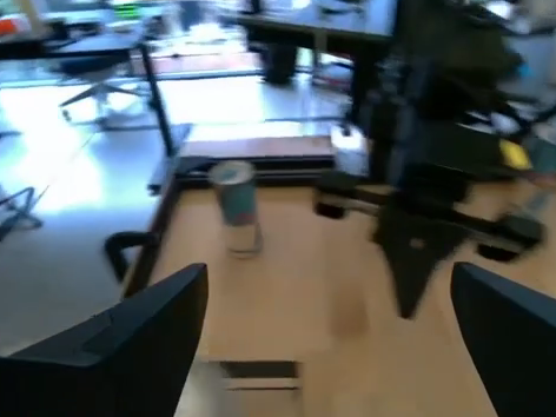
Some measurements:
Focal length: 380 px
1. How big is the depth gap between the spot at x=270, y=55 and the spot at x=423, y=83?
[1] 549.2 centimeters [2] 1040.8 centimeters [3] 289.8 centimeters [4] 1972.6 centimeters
3
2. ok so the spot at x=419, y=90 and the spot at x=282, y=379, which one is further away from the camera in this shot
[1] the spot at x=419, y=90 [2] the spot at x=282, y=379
2
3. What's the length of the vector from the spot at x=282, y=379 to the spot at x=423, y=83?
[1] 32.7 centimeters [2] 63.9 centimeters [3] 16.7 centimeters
1
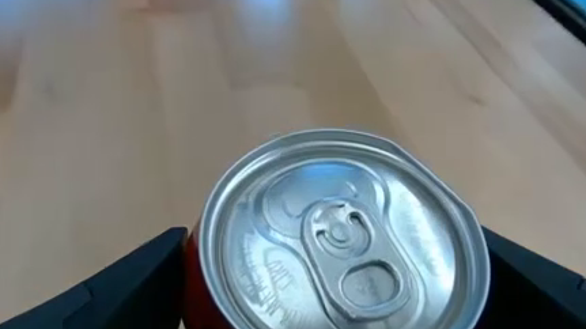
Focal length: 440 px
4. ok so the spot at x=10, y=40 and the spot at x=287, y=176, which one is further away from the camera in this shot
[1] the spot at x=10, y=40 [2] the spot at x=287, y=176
1
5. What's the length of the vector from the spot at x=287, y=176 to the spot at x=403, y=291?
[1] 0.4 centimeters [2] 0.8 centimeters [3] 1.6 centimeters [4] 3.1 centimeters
4
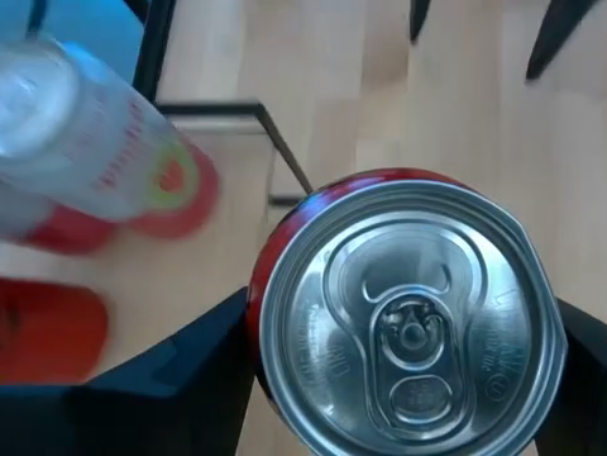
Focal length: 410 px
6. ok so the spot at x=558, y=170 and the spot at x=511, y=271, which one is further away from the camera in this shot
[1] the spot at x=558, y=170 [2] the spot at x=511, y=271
1
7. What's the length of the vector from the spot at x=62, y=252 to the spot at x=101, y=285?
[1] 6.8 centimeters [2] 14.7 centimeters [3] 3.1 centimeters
3
